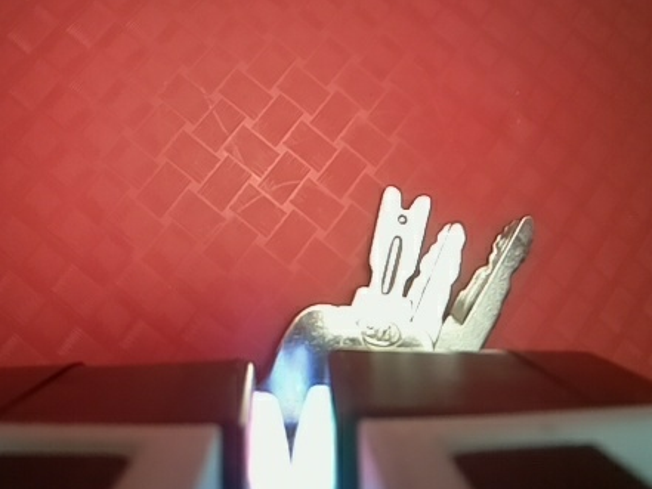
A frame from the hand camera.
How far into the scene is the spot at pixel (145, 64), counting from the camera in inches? 3.6
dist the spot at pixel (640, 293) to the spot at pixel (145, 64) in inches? 4.6
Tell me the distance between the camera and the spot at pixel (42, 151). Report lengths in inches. 3.5
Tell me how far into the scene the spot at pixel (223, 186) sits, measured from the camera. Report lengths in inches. 3.7
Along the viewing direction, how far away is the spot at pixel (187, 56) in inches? 3.7
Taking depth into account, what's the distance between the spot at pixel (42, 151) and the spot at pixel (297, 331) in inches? 2.4
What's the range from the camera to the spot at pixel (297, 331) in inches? 3.7
